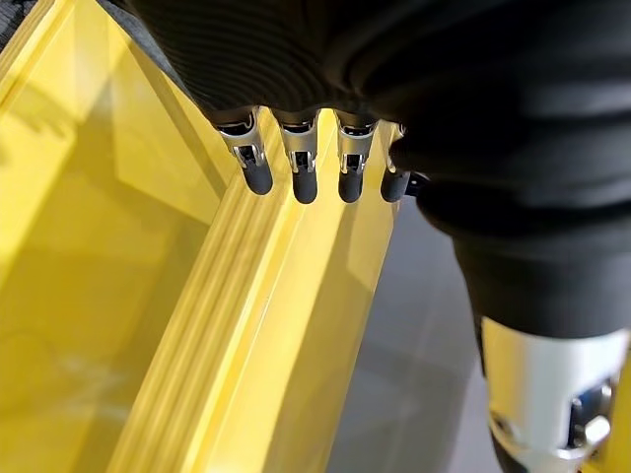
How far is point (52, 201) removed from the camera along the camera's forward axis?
0.992 ft

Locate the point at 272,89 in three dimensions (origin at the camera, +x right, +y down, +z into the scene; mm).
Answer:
(-12, -41, 78)

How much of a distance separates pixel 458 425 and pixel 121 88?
0.649m

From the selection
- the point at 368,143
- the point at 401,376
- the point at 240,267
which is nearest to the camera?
the point at 368,143

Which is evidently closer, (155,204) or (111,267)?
(111,267)

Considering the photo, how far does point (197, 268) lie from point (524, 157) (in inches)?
6.36

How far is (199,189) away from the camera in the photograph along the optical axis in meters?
0.458

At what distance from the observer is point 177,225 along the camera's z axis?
42.8 cm

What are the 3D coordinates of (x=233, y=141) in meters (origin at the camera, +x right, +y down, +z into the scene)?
(-0.036, -0.046, 0.125)

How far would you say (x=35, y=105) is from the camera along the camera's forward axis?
27.5cm

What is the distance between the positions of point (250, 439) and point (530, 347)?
0.172m

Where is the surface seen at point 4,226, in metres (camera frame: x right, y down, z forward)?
(-0.283, -0.025, 0.273)

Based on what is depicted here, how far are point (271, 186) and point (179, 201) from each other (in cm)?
31.8

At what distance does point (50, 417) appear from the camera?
322 millimetres

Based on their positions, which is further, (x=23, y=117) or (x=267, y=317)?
(x=23, y=117)

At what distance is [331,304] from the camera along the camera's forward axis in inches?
10.75

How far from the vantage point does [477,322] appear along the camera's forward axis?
70 millimetres

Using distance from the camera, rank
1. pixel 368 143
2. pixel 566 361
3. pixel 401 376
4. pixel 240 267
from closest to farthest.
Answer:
pixel 566 361 < pixel 368 143 < pixel 240 267 < pixel 401 376

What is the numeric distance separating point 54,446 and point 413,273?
0.538 meters

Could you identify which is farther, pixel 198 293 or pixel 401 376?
pixel 401 376

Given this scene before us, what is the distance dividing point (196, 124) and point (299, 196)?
1.171 feet

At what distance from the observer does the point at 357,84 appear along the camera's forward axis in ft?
0.198

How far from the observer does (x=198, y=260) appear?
17.3cm
